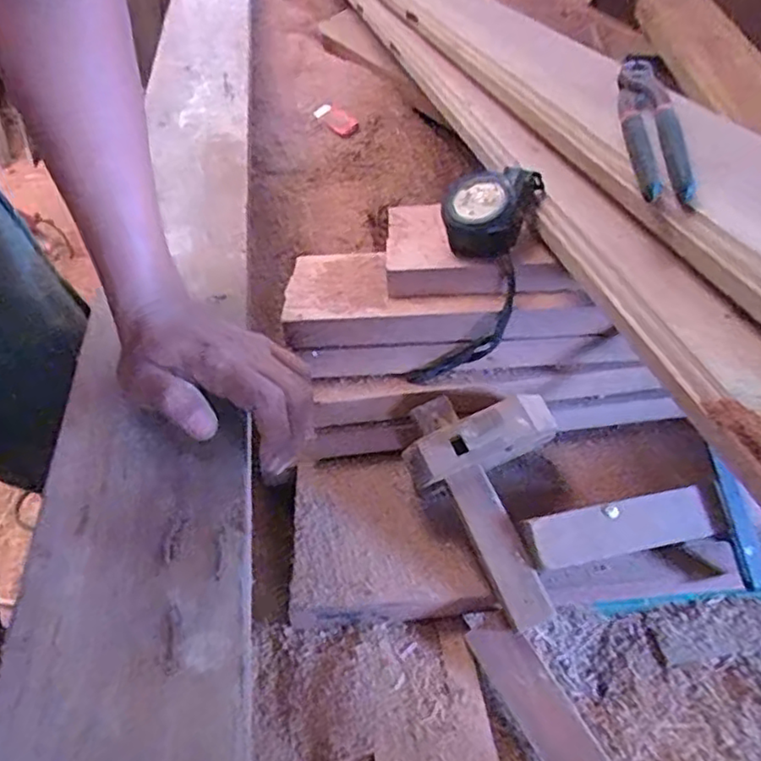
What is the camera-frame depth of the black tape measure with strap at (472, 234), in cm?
47.5
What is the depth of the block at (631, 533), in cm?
42.0
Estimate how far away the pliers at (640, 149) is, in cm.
44.0
